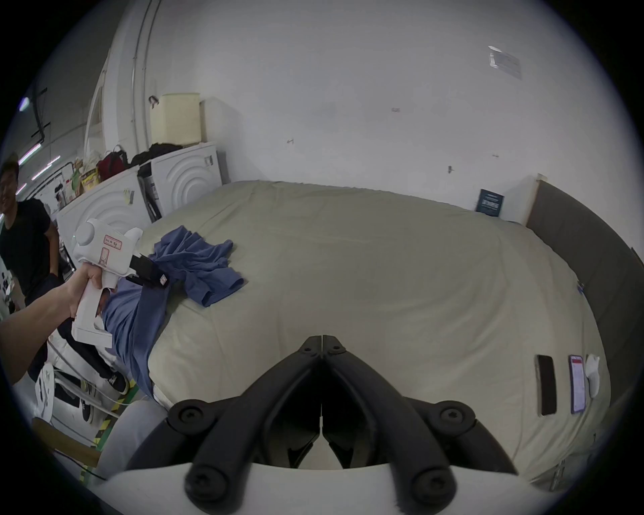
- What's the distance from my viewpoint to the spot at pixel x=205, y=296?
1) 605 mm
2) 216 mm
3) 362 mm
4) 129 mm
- 3) 362 mm
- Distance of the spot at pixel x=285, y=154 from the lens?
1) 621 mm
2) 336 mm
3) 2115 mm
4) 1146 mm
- 4) 1146 mm
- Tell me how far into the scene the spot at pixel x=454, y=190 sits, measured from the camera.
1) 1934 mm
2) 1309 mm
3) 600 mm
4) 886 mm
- 4) 886 mm
